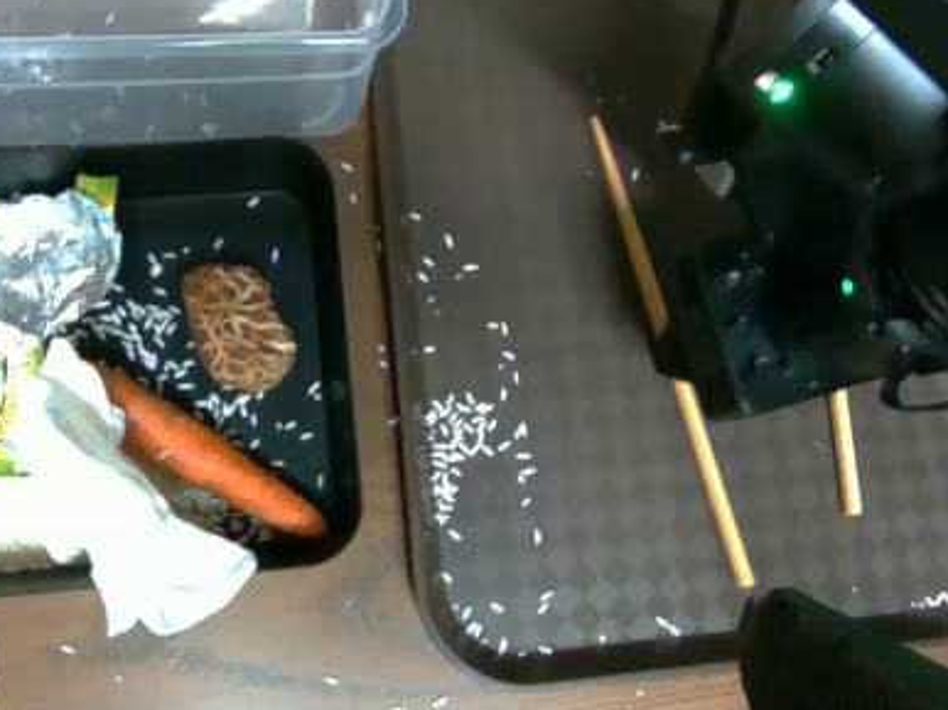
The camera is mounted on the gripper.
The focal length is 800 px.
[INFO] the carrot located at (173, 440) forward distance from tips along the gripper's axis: 216 mm
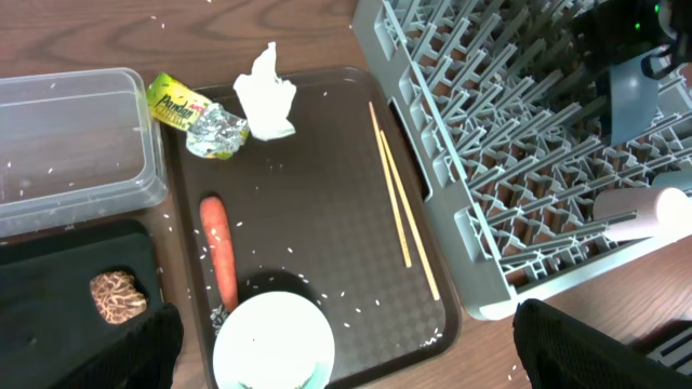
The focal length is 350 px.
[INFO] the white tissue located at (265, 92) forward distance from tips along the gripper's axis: 397 mm
